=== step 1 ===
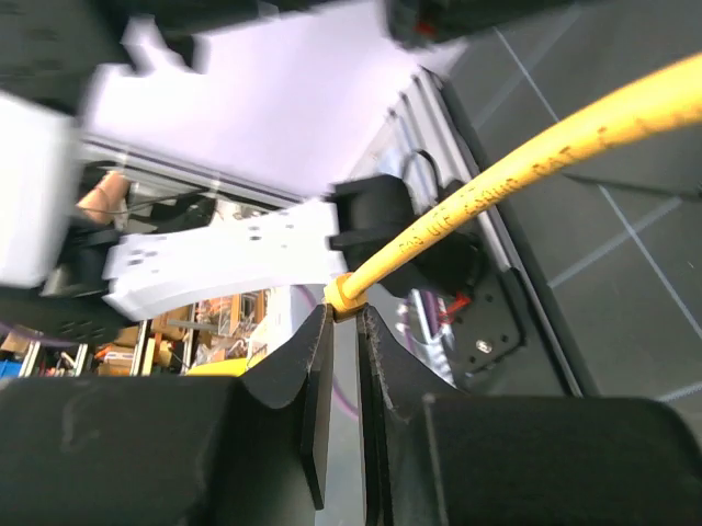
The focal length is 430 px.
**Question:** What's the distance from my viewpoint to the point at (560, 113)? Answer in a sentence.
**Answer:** The camera is 349 millimetres from the point at (560, 113).

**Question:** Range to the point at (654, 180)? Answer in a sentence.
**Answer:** The point at (654, 180) sits about 274 millimetres away.

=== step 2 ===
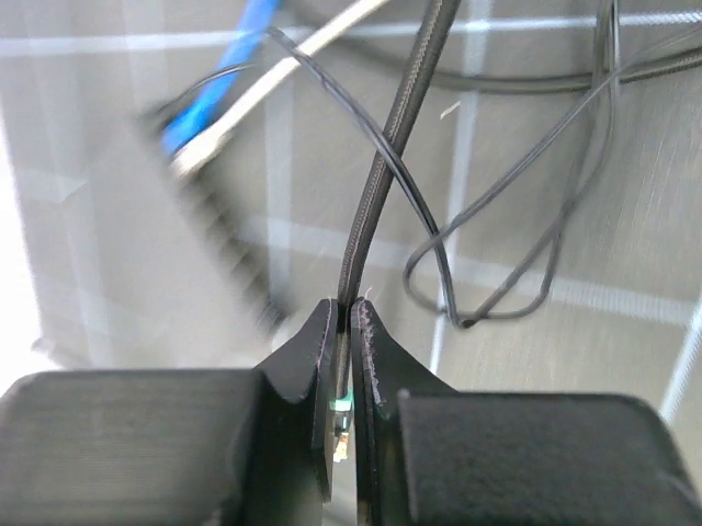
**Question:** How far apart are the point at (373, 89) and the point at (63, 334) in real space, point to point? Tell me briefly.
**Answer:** 382 millimetres or so.

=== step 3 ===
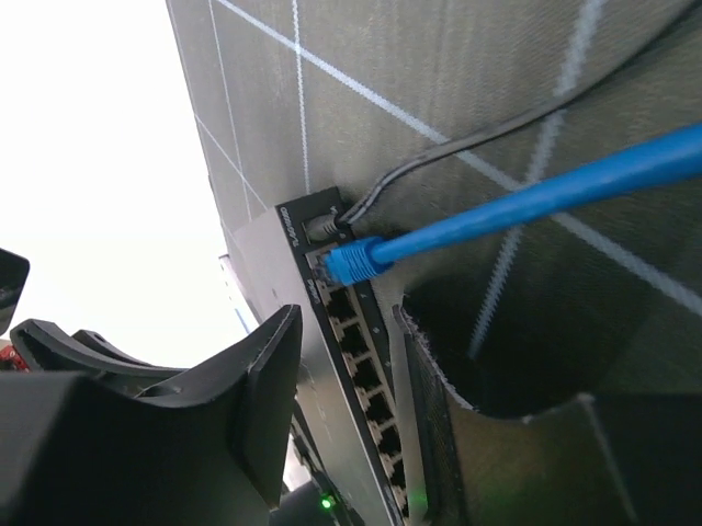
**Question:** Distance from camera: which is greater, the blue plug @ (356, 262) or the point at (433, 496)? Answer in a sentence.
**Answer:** The blue plug @ (356, 262) is further.

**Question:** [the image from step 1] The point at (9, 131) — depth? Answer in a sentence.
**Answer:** I'd estimate 218 millimetres.

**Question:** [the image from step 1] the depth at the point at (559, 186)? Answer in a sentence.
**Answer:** I'd estimate 338 millimetres.

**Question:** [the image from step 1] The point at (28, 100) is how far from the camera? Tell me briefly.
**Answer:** 203 millimetres.

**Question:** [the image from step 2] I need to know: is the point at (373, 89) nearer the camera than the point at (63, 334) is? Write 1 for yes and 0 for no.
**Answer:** 1

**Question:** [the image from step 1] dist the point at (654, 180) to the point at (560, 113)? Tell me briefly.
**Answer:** 105 millimetres or so.

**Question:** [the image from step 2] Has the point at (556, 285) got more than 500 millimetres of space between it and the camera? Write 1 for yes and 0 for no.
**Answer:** 0

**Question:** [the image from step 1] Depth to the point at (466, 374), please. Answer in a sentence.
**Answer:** It's roughly 388 millimetres from the lens.

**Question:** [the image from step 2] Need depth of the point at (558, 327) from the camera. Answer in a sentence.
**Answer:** That's 195 millimetres.

